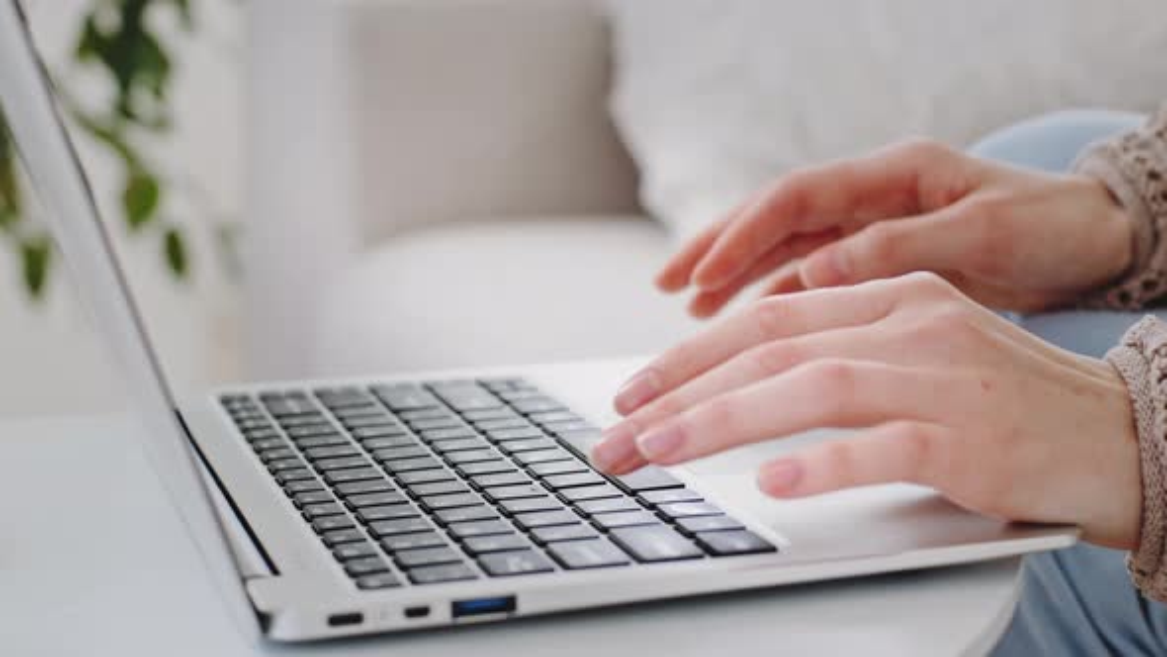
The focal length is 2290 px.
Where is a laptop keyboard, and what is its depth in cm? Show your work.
Pixel: (469, 485)
Edge pixels: (248, 442), (774, 549)
Size in pixels = √((774 - 248)² + (549 - 442)²) = 537 px
Physical size ≈ 14.2 cm
Distance = focal length · physical size / size in pixels = 2290 · 14.2 / 537 = 60.6 cm
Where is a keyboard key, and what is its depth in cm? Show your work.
Pixel: (655, 543)
Edge pixels: (610, 535), (701, 553)
Size in pixels = √((701 - 610)² + (553 - 535)²) = 93 px
Physical size ≈ 2.3 cm
Distance = focal length · physical size / size in pixels = 2290 · 2.3 / 93 = 56.6 cm
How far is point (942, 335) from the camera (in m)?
0.585
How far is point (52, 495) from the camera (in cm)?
66.2
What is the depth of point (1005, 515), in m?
0.573
